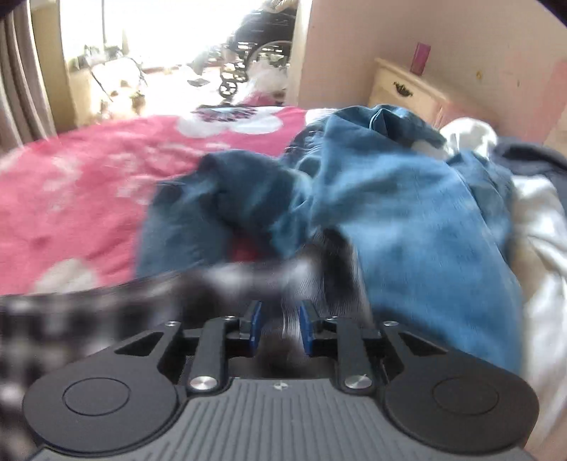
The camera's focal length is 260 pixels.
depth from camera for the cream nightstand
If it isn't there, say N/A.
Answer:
Approximately 879 millimetres.
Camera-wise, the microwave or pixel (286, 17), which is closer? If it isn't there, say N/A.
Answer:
N/A
